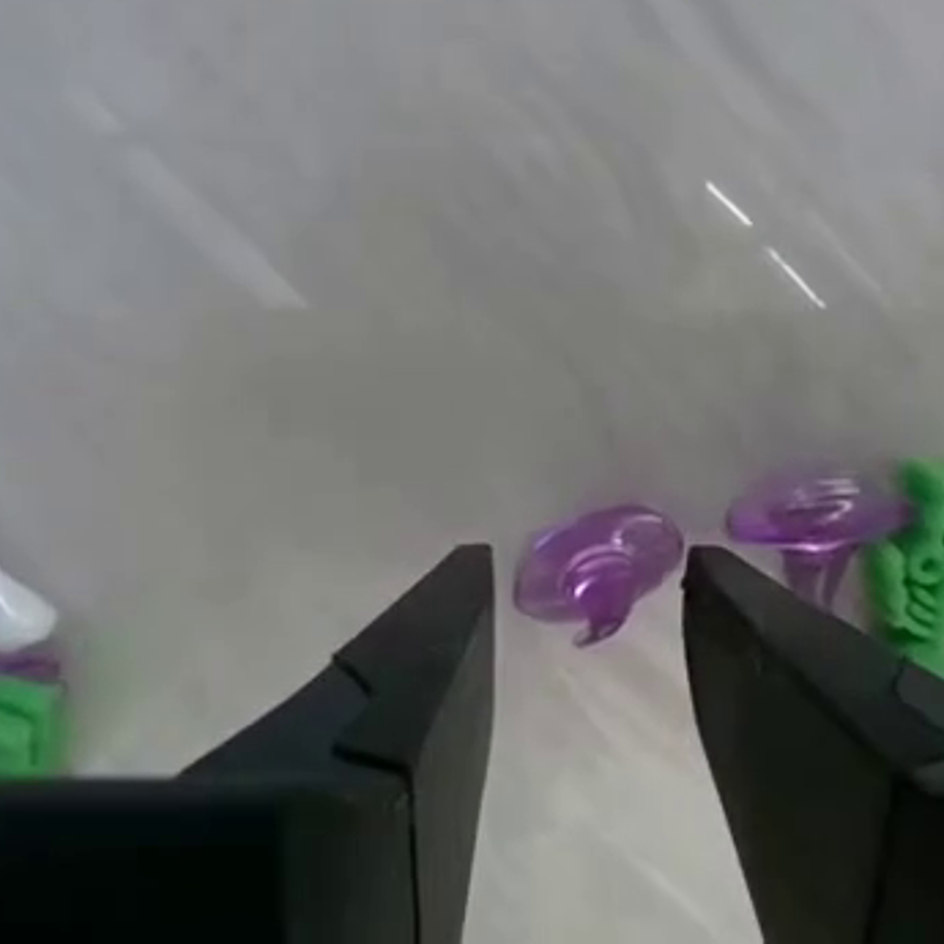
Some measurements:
The green skeleton would fall on which page of a book spread, right or left, if the image is printed as-is?
Answer:
right
For a person standing where the camera is and facing the same way, which hand, left or right, is nearer to the green skeleton?
Answer:
right
